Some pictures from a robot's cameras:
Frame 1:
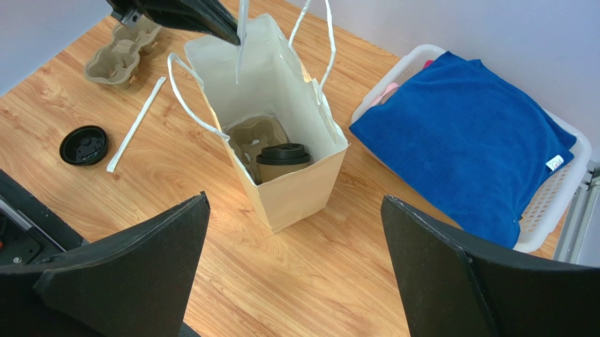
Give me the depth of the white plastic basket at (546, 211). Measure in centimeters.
Roughly 46.6 cm.
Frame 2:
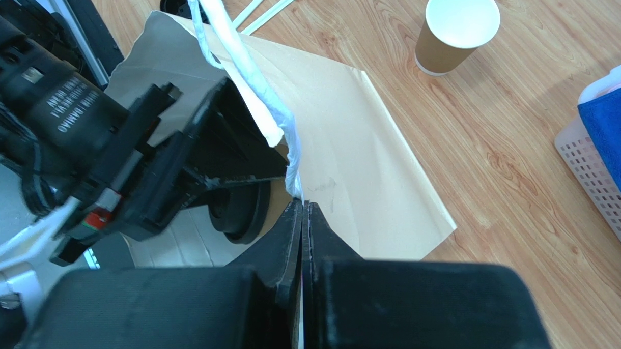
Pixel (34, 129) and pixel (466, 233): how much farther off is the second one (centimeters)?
It's 28.8 cm deeper.
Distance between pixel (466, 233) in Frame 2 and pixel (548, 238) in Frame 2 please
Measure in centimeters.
The distance is about 10.6 cm.
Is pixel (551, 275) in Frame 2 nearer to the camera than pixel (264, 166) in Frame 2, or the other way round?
Pixel (264, 166) in Frame 2 is the nearer one.
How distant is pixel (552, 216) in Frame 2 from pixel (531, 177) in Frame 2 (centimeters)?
Roughly 5.6 cm in a straight line.
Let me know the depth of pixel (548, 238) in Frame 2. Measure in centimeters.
Looks like 43.1 cm.
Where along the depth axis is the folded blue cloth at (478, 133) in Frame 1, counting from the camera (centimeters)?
The camera is 49.1 cm from the folded blue cloth at (478, 133) in Frame 1.
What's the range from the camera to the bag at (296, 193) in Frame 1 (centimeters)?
The camera is 38.0 cm from the bag at (296, 193) in Frame 1.
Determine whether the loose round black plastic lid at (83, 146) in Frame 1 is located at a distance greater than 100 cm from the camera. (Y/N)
N
